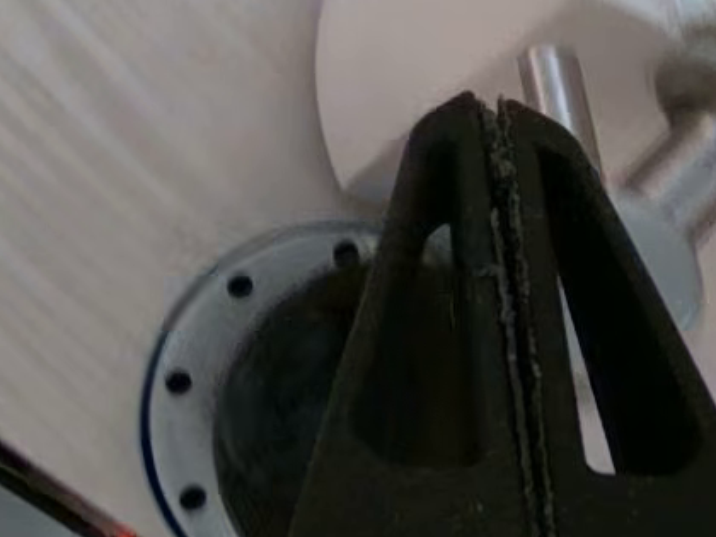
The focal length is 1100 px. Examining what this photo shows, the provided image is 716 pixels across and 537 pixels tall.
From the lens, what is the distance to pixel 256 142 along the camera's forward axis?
39.9 cm

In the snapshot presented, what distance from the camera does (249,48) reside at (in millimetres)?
401

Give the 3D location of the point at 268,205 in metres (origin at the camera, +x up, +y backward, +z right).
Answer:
(0.023, -0.397, -0.032)

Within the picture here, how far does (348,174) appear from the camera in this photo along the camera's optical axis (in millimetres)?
371

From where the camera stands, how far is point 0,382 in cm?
37.6

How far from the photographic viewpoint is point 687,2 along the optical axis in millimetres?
163

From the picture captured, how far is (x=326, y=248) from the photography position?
342mm

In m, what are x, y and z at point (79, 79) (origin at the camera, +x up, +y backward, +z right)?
(0.068, -0.389, -0.099)

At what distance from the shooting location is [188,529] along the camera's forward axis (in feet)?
1.091

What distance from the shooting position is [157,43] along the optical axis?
1.298 feet

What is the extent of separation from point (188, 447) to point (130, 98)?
13.2cm

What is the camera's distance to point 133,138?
39.1 cm

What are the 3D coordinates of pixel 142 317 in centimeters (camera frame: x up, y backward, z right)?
(-1.6, -38.5, -7.4)
